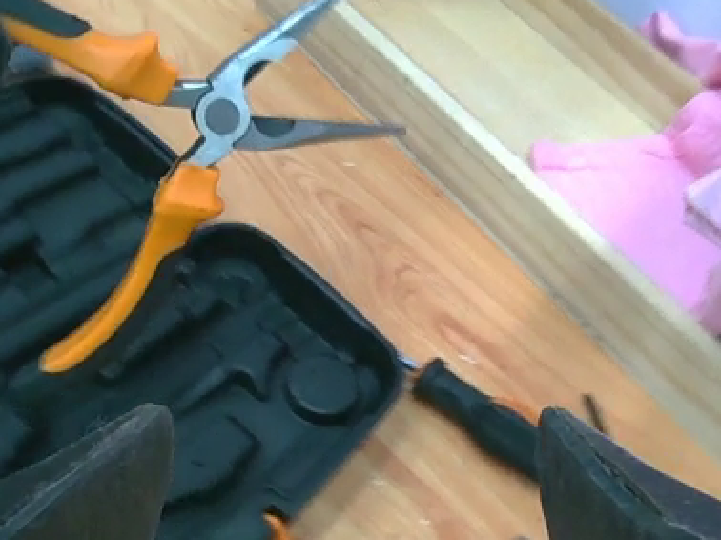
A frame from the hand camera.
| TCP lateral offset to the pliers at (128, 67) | left by 58 millimetres |
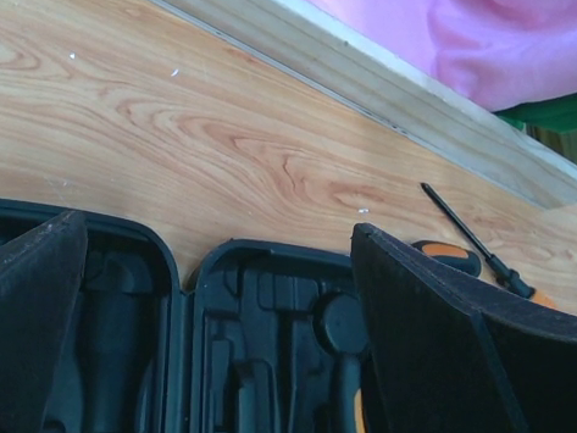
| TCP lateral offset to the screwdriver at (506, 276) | right by 227 millimetres |
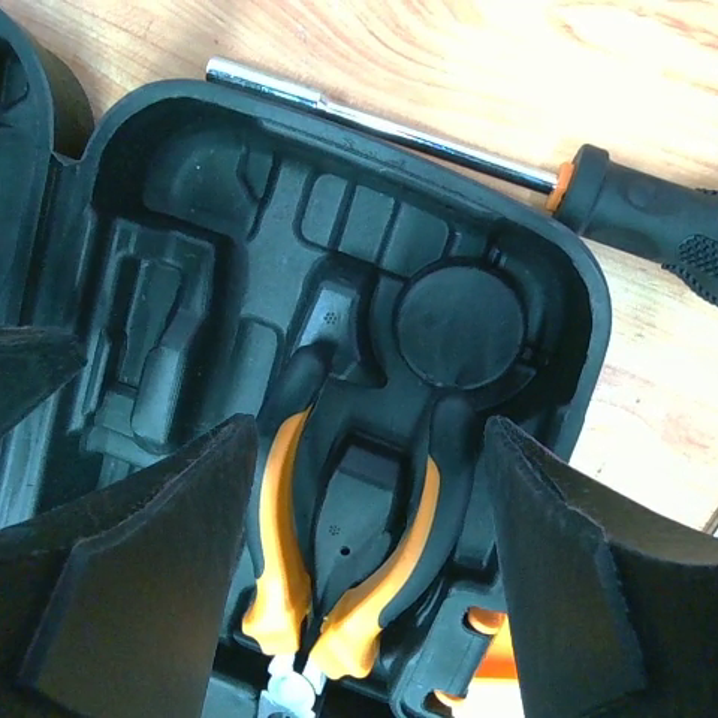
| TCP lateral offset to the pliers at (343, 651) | left by 8 millimetres |
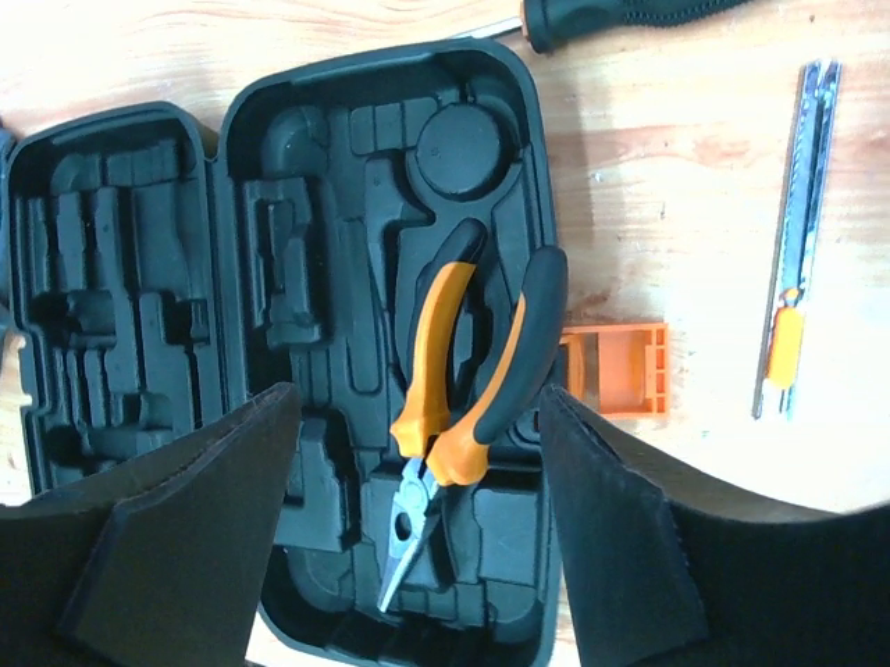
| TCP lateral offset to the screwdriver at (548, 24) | right by 45 millimetres |
